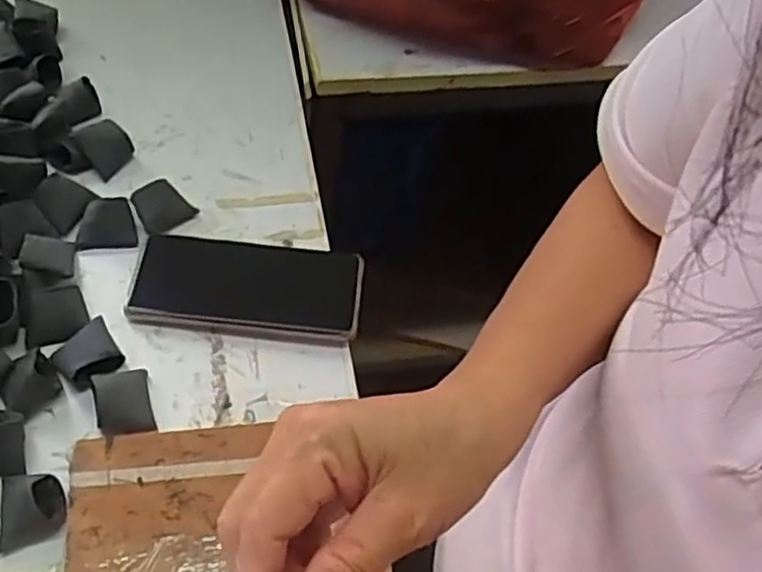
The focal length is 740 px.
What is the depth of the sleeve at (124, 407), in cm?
47.0
